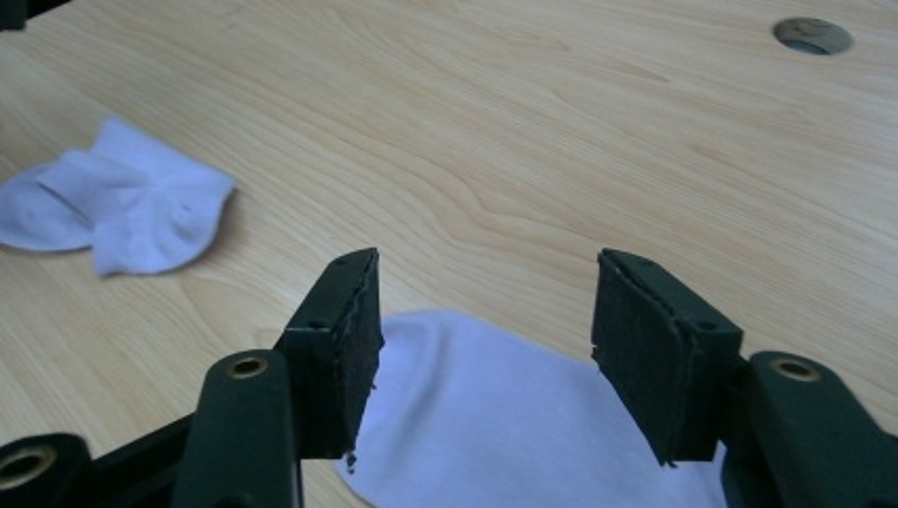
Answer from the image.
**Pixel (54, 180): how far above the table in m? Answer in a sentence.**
It's 0.029 meters up.

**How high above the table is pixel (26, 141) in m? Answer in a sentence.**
It's 0.000 meters up.

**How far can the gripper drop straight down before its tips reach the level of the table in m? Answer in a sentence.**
The tips are 0.089 meters up.

